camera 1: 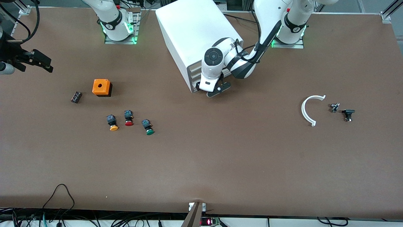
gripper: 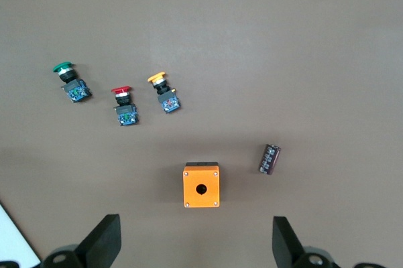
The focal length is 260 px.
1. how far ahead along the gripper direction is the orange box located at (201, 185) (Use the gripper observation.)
about 360 mm
